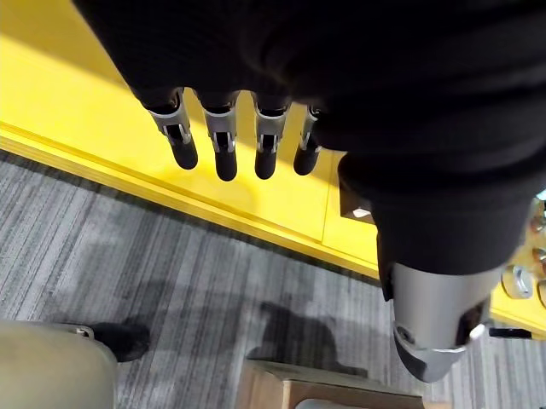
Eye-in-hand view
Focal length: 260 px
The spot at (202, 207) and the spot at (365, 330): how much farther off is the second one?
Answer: 12.0in
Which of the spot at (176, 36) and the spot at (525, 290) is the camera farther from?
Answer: the spot at (525, 290)
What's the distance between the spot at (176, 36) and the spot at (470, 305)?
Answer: 4.8in
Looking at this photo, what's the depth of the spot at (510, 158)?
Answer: 2.0in
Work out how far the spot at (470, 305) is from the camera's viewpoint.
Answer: 3.5in
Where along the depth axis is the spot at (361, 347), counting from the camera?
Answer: 27.0in
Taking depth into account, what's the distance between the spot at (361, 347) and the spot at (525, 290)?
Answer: 17.7in
